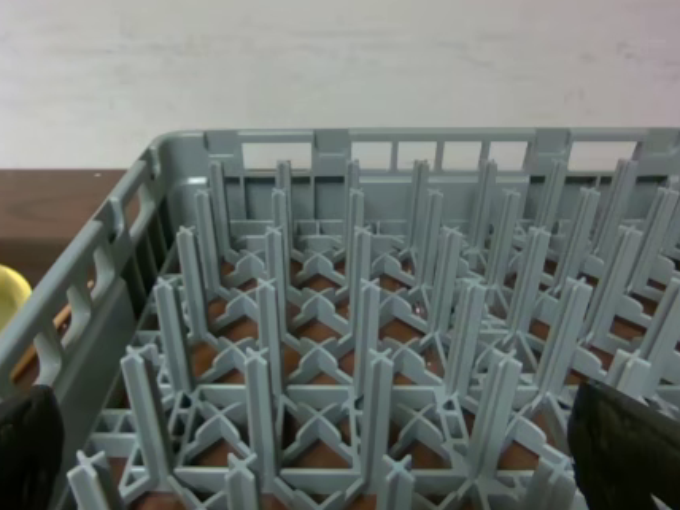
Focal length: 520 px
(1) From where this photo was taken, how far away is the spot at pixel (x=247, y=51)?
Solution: 53.2 cm
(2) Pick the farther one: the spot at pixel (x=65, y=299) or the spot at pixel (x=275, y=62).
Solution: The spot at pixel (x=275, y=62)
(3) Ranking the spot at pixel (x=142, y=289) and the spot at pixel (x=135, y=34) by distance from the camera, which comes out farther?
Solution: The spot at pixel (x=135, y=34)
